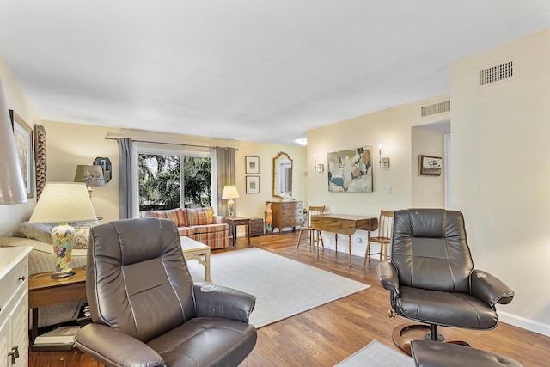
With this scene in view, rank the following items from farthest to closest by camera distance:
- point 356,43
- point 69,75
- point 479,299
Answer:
point 69,75, point 356,43, point 479,299

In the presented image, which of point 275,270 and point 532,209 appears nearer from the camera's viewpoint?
point 532,209

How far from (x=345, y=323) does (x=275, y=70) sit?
2.51 meters

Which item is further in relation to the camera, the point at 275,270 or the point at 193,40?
the point at 275,270

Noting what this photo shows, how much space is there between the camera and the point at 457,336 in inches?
87.0

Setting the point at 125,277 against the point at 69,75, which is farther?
the point at 69,75

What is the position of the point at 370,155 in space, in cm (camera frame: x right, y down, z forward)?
(159, -47, 449)

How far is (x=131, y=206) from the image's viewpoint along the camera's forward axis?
5.14 meters

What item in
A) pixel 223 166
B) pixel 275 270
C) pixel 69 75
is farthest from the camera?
pixel 223 166

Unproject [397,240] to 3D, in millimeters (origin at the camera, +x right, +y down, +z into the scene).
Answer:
(1108, 513, 2439)

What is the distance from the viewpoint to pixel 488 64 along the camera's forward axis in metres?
2.49

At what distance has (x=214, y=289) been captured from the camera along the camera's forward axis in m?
1.76

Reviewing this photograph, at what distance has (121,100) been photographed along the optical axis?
11.6ft

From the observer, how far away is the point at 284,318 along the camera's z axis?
253 cm

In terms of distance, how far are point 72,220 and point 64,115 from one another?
10.8 ft

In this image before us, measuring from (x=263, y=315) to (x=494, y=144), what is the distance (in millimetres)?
2660

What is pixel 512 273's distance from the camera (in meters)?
2.35

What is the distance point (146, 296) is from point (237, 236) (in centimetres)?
492

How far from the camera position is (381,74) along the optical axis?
2.86m

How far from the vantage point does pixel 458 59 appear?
103 inches

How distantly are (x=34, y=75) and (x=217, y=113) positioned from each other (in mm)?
2139

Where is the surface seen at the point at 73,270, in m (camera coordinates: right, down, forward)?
(-1.65, 0.71, 2.21)

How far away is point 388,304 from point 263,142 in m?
4.99
